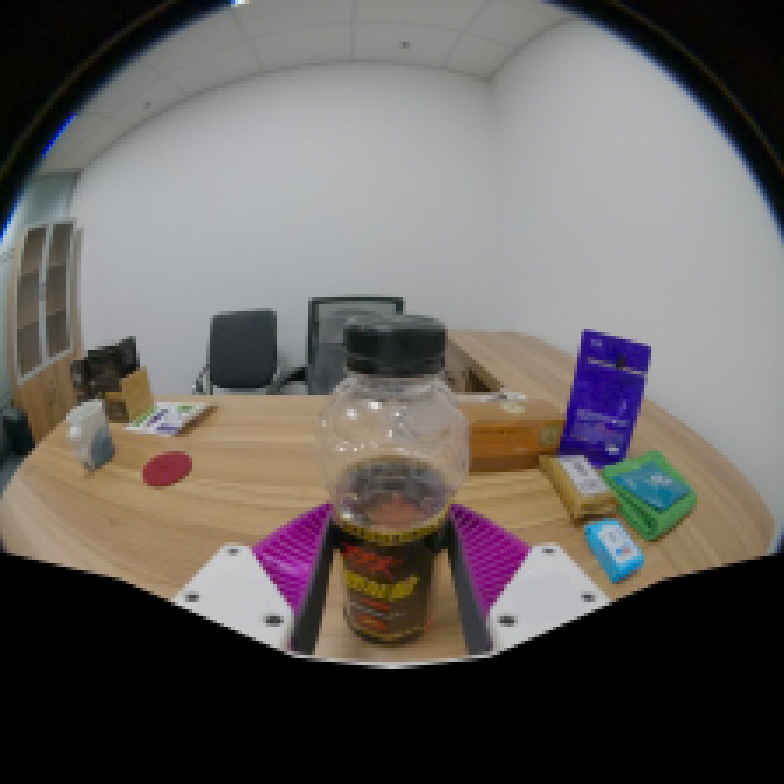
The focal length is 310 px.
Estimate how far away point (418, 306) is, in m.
1.688
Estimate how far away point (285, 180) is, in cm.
134.0
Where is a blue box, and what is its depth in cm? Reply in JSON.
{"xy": [614, 551], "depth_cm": 21.5}
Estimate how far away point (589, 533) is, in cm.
26.2
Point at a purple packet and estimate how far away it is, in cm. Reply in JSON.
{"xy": [607, 393], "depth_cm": 37.4}
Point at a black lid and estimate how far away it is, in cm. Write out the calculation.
Position in the image: (390, 348)
Opposite edges: (344, 346), (442, 346)
Apparent size = 442 - 344 = 98 px
Physical size ≈ 3.7 cm
Distance from the camera = focal length · physical size / apparent size = 310 · 3.7 / 98 = 11.7 cm
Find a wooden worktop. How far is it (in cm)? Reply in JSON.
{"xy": [211, 491], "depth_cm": 32.5}
